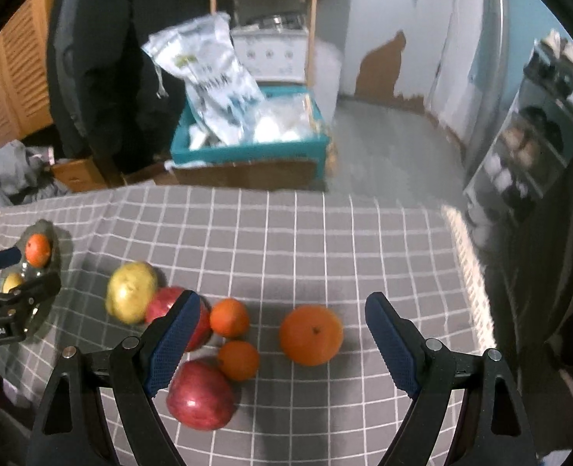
If you stretched a string from the point at (402, 140) straight to the point at (287, 28), how long would it be in centimetres? Answer in JSON. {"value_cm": 90.2}
Depth to the point at (287, 28), please. Report lengths in centimetres. Answer in JSON. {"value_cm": 56.4}
Depth-wise, which is further back, the point at (310, 392) or the point at (402, 140)? Answer in JSON. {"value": "point at (402, 140)"}
I need to know which of the point at (382, 425) and the point at (127, 91) is farther from the camera. Answer in JSON. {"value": "point at (127, 91)"}
I'd like to know the distance between the point at (382, 425) and the point at (344, 145). Report lengths in centimetres. Answer in JSON. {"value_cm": 111.7}
